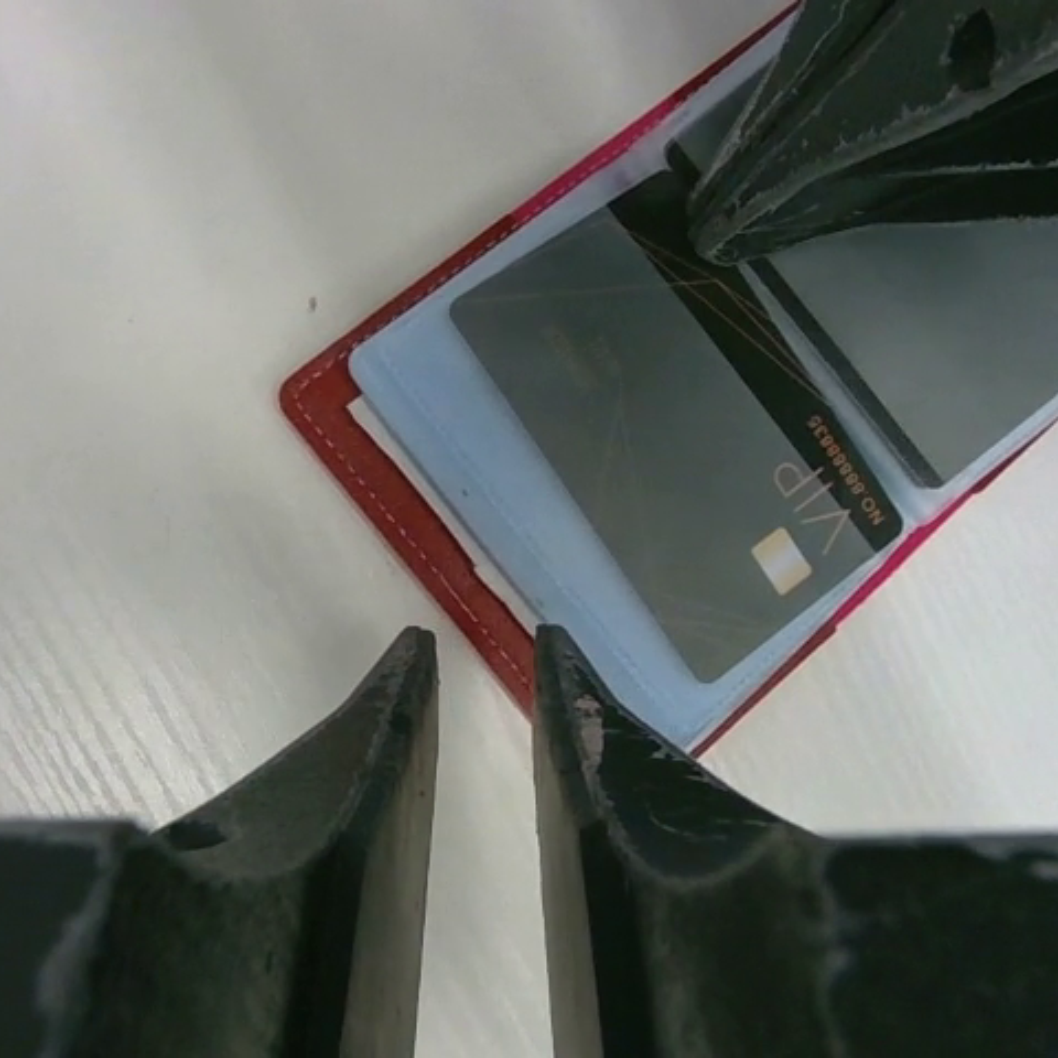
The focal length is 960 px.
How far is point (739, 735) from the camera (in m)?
0.188
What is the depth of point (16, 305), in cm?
16.9
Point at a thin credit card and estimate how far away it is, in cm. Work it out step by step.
Pixel: (627, 342)
Opposite edges: (559, 237), (801, 611)
Apparent span = √((801 - 559)² + (611 - 237)²) = 445 px
True span ≈ 8.5 cm
Distance from the camera = focal length · true span / apparent span = 960 · 8.5 / 445 = 18.3 cm
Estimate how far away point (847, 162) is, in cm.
13.6
